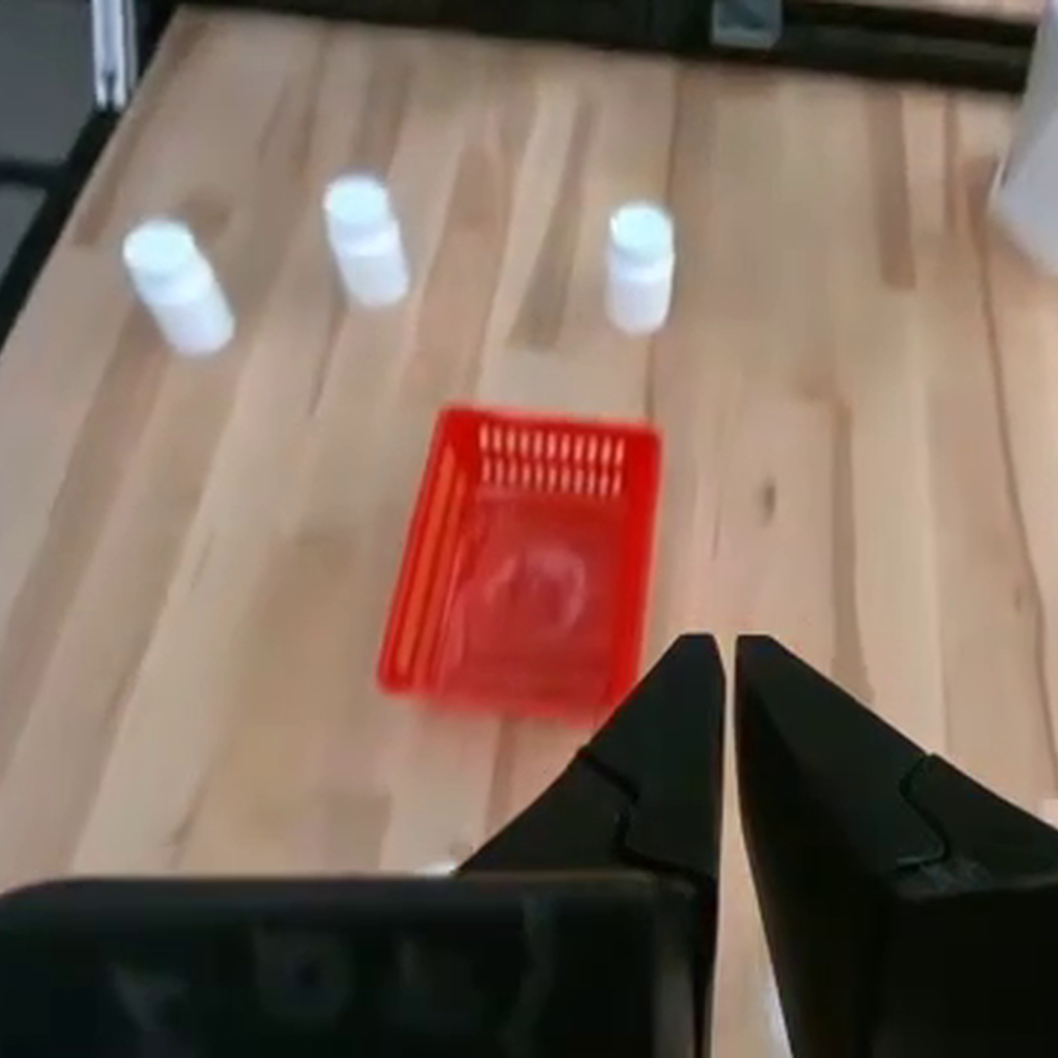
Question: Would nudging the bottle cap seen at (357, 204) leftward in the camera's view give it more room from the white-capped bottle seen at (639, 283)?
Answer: Yes

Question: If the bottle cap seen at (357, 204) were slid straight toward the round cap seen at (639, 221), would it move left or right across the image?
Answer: Right

